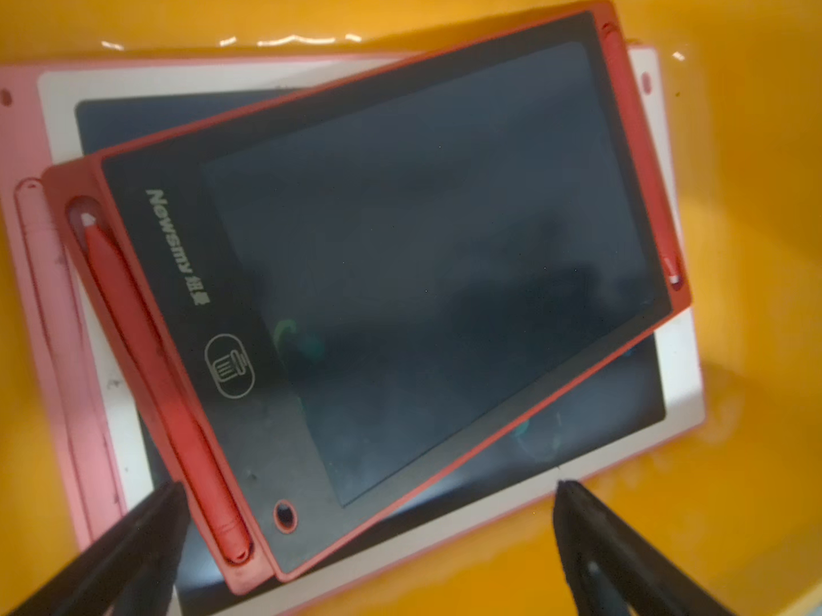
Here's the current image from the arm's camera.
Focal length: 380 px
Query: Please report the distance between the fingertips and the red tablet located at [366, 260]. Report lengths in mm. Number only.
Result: 71
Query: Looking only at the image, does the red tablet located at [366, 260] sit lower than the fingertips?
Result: no
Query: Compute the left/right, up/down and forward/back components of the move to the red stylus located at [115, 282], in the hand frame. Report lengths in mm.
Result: 79 left, then 35 up, then 42 forward
